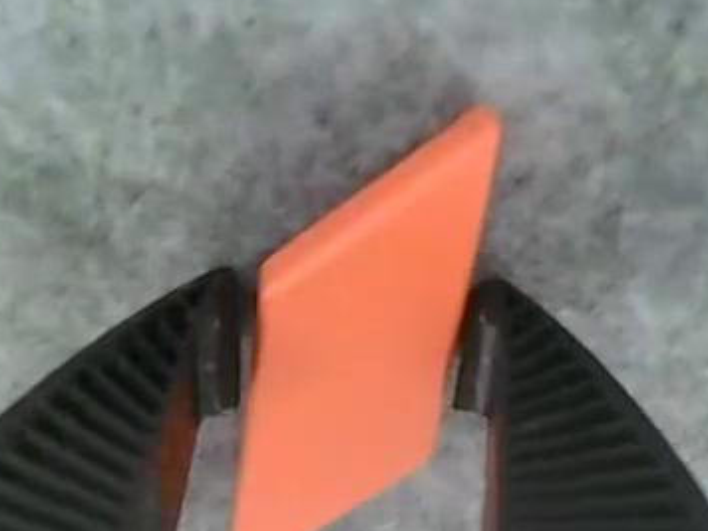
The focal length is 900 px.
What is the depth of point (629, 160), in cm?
12.8
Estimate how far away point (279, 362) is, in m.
0.122
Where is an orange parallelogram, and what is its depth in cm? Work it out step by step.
Position in the image: (360, 299)
Edge pixels: (258, 319), (450, 361)
Size in pixels = sqrt((450 - 258)^2 + (361 - 319)^2) = 197 px
Real size: about 2.7 cm
Depth = focal length * real size / size in pixels = 900 * 2.7 / 197 = 12.3 cm
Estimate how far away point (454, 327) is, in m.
0.124
